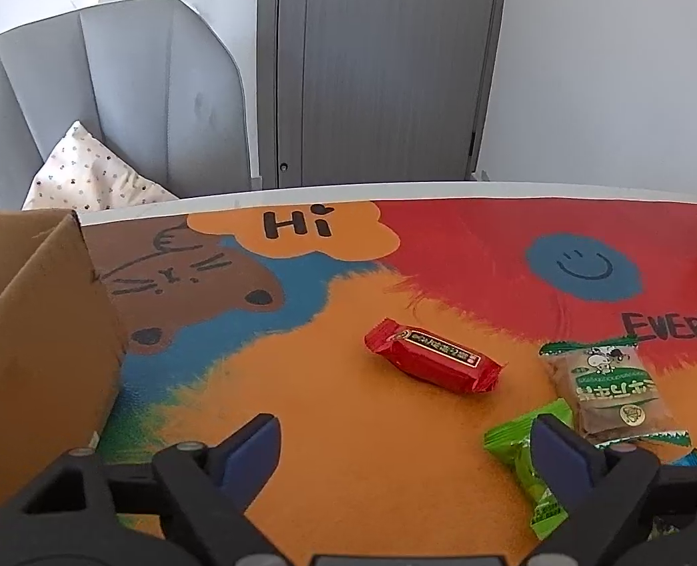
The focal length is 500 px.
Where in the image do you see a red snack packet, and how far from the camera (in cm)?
(435, 358), 23.0 cm

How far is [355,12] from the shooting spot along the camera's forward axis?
4.927 ft

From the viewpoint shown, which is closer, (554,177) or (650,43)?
(650,43)

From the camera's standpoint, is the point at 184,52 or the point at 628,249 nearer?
the point at 628,249

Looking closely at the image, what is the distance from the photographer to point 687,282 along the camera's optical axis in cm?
32.0

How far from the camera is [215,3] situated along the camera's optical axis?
1.413 metres

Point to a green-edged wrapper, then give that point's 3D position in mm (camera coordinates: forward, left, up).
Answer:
[613, 391], at (208, -125, -51)

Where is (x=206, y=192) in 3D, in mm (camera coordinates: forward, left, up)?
(784, 234, 148)

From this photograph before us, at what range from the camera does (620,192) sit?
1.462ft

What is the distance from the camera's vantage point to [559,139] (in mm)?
1287

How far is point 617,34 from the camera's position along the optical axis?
0.952m

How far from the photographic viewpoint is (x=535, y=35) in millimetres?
1337

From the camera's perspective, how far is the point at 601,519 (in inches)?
2.54

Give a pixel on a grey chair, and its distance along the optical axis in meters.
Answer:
(107, 105), 0.685 meters

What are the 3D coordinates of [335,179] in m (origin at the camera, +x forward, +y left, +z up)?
(1.881, 0.055, 0.395)

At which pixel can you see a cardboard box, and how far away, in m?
[13,338], 0.135 m

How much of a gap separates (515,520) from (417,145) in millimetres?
1786

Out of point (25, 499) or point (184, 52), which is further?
point (184, 52)

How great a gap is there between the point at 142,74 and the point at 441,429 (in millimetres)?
724

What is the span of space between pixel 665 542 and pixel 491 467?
154 mm

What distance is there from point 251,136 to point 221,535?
1.771 metres

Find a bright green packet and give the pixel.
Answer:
(523, 461)
